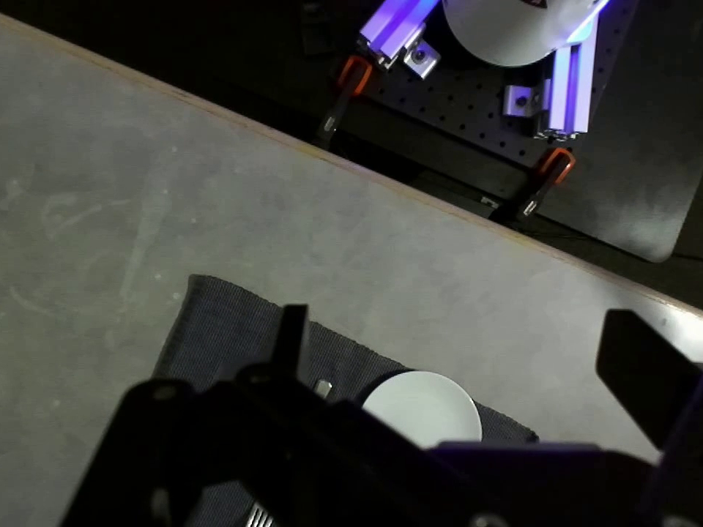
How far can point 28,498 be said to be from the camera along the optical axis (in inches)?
23.08

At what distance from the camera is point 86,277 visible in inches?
23.44

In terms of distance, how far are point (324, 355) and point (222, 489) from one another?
7.10 inches

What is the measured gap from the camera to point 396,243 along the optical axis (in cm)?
60.3

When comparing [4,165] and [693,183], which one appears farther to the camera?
[693,183]

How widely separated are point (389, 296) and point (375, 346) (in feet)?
0.193

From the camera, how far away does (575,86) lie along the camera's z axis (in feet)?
1.931

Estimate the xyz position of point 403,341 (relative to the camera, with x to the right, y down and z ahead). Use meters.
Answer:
(0.058, 0.088, 0.602)

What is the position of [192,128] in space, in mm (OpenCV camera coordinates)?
(-177, -150, 602)

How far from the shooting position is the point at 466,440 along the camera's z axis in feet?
1.953

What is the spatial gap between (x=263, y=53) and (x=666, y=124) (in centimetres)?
49.4

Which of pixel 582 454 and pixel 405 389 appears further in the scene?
pixel 405 389

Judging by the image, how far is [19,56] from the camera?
595 mm

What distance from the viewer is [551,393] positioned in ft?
2.013

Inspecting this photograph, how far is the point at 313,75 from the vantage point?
632 millimetres

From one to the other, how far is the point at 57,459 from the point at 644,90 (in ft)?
2.626

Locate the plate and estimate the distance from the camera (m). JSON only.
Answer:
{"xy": [429, 407], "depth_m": 0.594}
